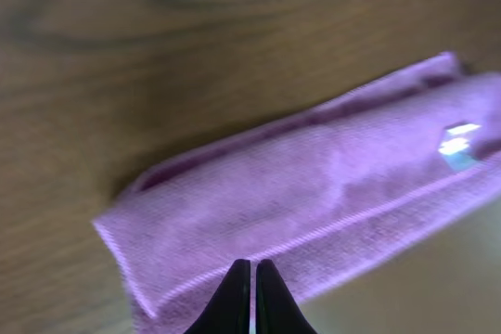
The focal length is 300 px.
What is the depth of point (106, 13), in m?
0.198
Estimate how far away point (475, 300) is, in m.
0.235
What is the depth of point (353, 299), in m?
0.216
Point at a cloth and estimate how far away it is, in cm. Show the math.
Location: (318, 191)
Opposite edges: (289, 117), (352, 277)
Size in the image = √((352 − 289)² + (277 − 117)²) = 172 px
Actual size ≈ 11.7 cm
Depth = focal length × actual size / size in the image = 300 × 11.7 / 172 = 20.4 cm
